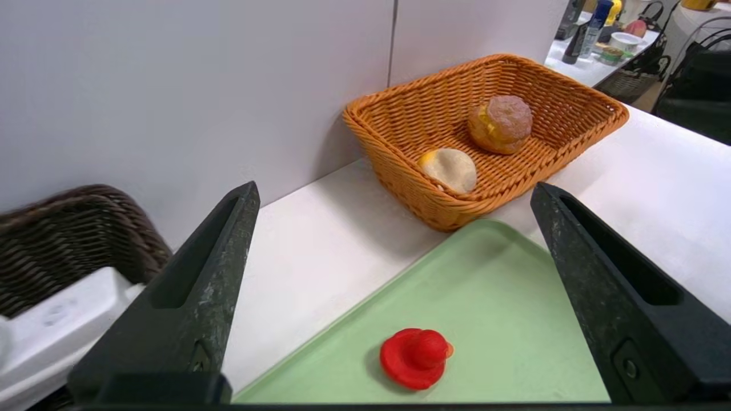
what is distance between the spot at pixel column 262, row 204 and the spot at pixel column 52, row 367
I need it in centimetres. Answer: 22.6 cm
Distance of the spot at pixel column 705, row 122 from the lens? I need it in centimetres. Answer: 102.9 cm
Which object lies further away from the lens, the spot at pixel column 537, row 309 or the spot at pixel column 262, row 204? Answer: The spot at pixel column 262, row 204
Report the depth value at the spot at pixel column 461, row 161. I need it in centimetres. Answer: 43.4 cm
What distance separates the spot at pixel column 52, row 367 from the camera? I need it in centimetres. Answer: 21.8 cm
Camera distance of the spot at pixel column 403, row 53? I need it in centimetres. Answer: 41.4 cm
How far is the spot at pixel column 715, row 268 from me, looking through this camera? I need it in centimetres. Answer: 37.1 cm
